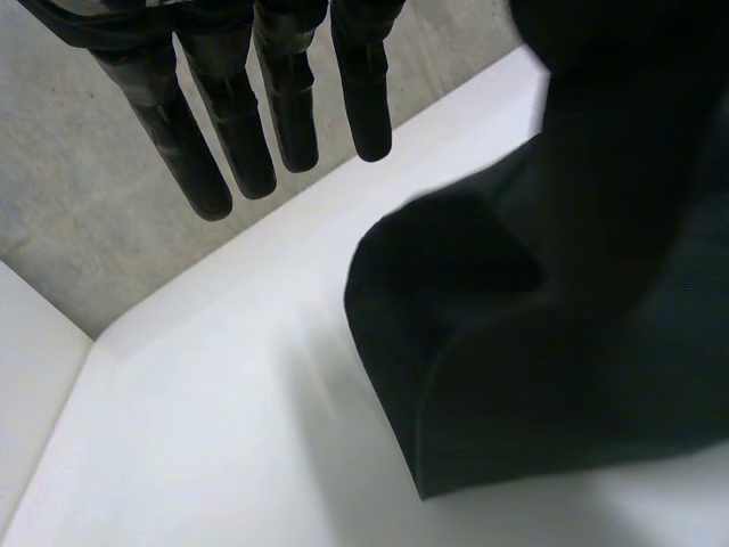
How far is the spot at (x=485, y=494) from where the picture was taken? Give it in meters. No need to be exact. 0.16
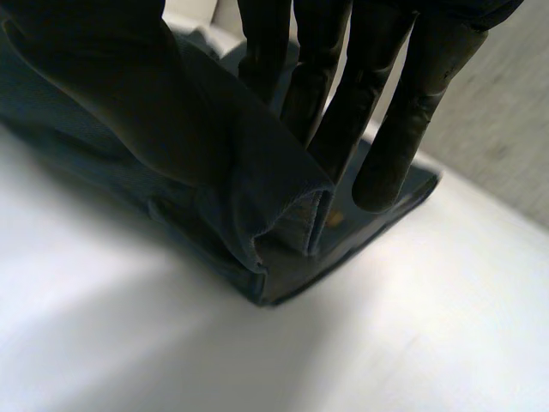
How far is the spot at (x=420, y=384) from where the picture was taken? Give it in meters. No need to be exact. 0.17
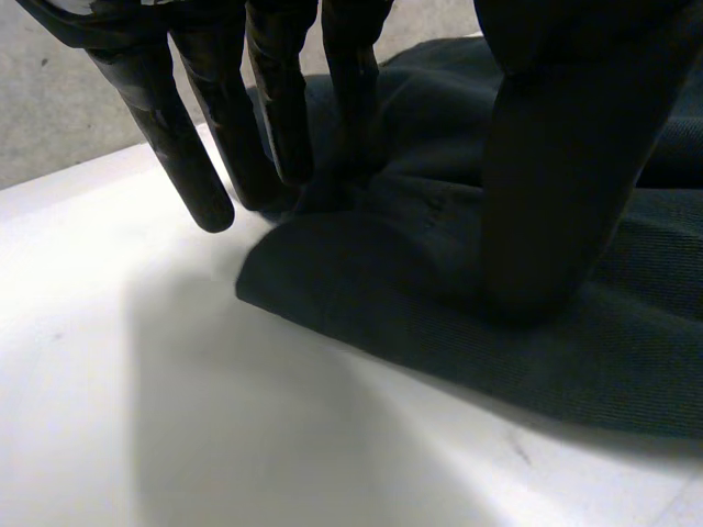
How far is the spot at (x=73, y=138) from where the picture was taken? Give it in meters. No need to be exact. 0.46
